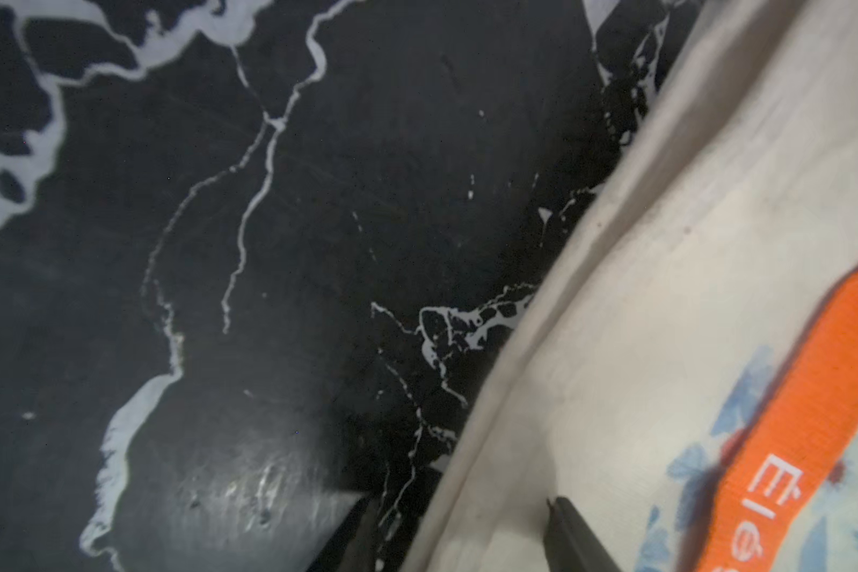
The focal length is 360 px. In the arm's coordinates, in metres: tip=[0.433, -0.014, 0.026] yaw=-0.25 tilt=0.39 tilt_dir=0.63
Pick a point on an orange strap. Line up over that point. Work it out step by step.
Orange strap: pixel (804, 426)
Going straight down, the gripper lands at: (465, 517)
Offset right in the picture ≈ 0.106 m
Offset up in the picture ≈ 0.014 m
Picture right, in the arm's axes = (cos(yaw), sin(yaw)) = (cos(-0.25), sin(-0.25)) = (0.969, -0.247)
Picture up, in the arm's axes = (-sin(yaw), cos(yaw)) = (0.247, 0.969)
Move = offset right × picture right + offset up × picture up = 0.106 × (0.969, -0.247) + 0.014 × (0.247, 0.969) = (0.106, -0.013) m
Target = tip + move = (0.433, -0.014) + (0.106, -0.013) = (0.539, -0.027) m
Distance to move = √(0.106² + (-0.013)²) = 0.107 m
Lined up already (within 0.02 m)? 0.107 ≥ 0.02, so no
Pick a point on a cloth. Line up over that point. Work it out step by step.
Cloth: pixel (818, 130)
Going straight down, the gripper lands at: (465, 517)
Offset right in the picture ≈ 0.081 m
Offset up in the picture ≈ 0.090 m
Picture right, in the arm's axes = (cos(yaw), sin(yaw)) = (cos(-0.25), sin(-0.25)) = (0.969, -0.247)
Picture up, in the arm's axes = (-sin(yaw), cos(yaw)) = (0.247, 0.969)
Move = offset right × picture right + offset up × picture up = 0.081 × (0.969, -0.247) + 0.090 × (0.247, 0.969) = (0.101, 0.067) m
Target = tip + move = (0.433, -0.014) + (0.101, 0.067) = (0.534, 0.053) m
Distance to move = √(0.101² + 0.067²) = 0.121 m
Lined up already (within 0.02 m)? 0.121 ≥ 0.02, so no
